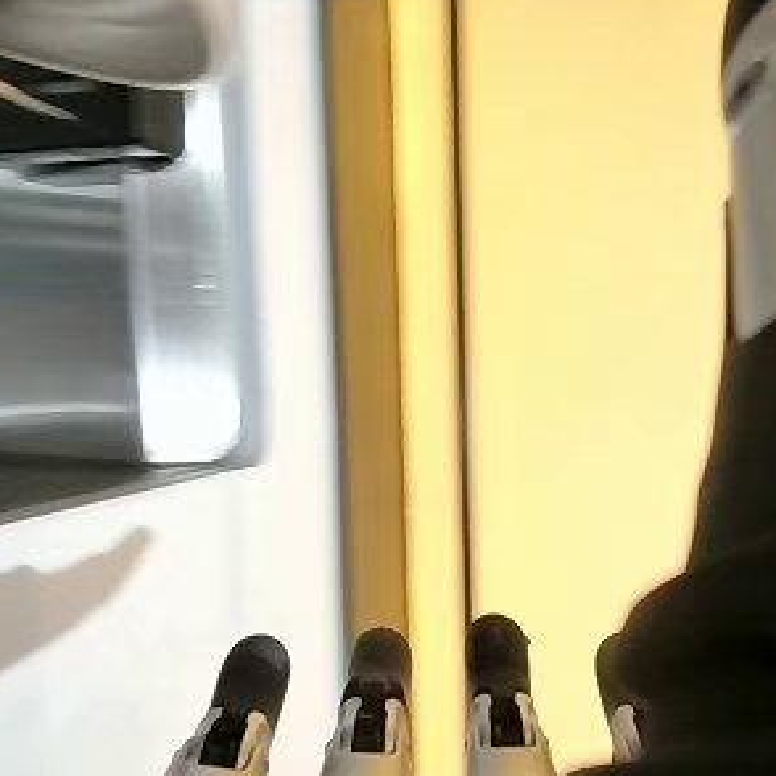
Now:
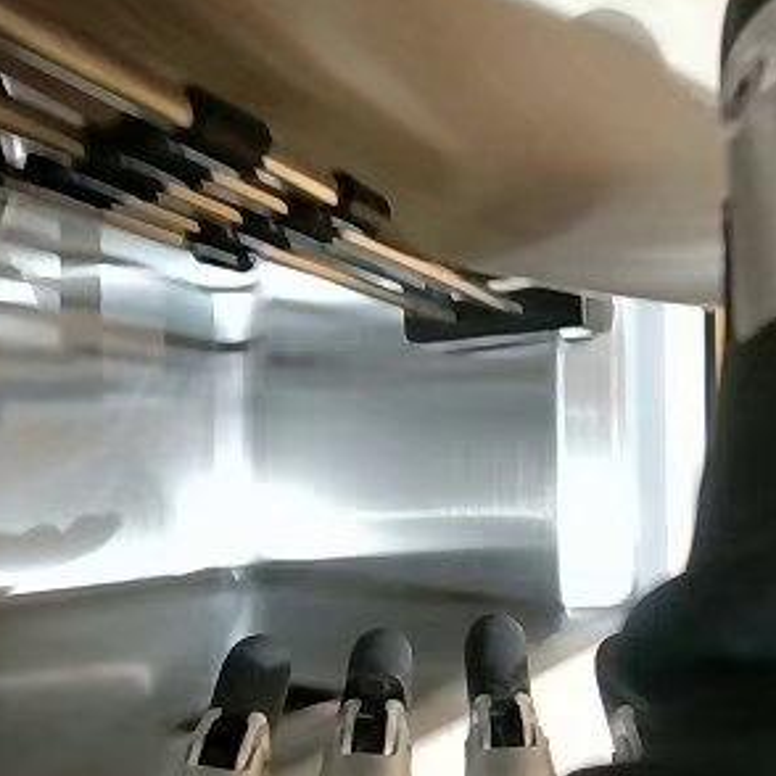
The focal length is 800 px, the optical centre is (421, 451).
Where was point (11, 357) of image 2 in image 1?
out of view
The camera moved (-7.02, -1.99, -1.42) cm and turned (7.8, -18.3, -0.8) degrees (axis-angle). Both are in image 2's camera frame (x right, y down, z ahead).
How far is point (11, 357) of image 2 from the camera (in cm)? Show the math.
In image 1: out of view, so can't triangulate
Estimated depth: about 30.4 cm
